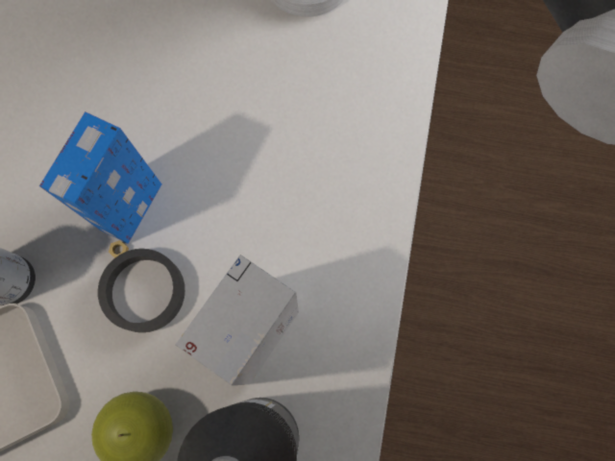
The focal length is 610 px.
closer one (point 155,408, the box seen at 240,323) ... The box seen at 240,323
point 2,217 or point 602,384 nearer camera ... Point 2,217
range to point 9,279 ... 66 centimeters
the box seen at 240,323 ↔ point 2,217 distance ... 38 centimeters
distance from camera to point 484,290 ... 156 centimeters
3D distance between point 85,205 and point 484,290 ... 120 centimeters
